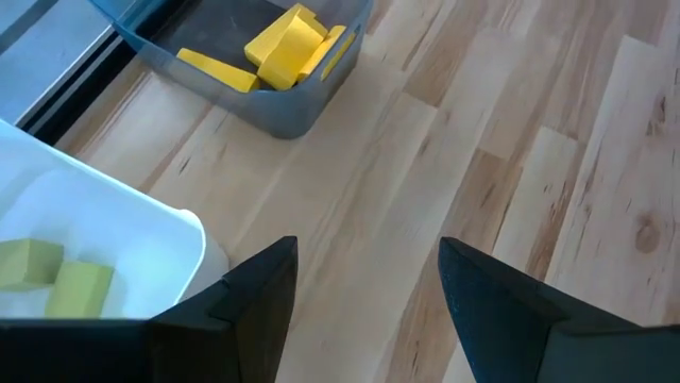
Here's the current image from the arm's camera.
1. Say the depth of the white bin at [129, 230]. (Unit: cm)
Around 26.1 centimetres.
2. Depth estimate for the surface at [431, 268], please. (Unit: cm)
Depth: 26.1 centimetres.
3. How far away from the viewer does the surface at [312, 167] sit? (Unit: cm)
Looks like 28.5 centimetres.
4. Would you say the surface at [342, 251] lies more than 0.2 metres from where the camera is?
Yes.
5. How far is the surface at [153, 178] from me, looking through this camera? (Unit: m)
The depth is 0.279 metres.
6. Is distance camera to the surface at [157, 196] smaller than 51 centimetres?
Yes.
